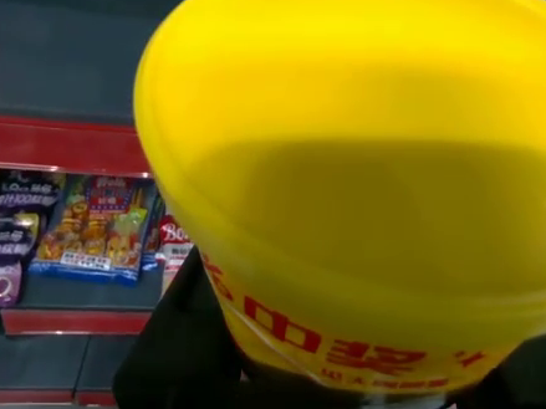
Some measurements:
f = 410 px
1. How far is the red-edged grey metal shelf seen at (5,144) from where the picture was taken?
~0.319 metres.
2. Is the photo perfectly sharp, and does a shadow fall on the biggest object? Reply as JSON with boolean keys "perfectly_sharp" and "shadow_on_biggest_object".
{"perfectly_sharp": false, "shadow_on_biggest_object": true}
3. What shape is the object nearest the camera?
It is round, like a tub or cup, and tapers away from its wide near end.
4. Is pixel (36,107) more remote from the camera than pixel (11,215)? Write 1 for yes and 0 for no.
0
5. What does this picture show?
A yellow container with red Chinese characters is held close to the camera by a dark gripper, in front of red-edged grey shelves holding colourful snack packets.
